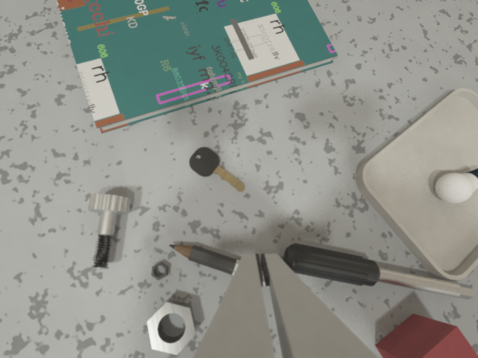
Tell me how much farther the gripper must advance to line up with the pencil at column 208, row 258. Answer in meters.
0.019 m
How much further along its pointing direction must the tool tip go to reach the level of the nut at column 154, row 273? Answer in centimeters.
1.7 cm
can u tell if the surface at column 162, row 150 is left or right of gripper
Left
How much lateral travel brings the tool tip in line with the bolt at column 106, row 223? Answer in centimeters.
Left by 9.4 cm
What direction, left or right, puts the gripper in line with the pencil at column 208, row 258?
Left
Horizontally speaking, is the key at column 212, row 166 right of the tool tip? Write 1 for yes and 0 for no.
0
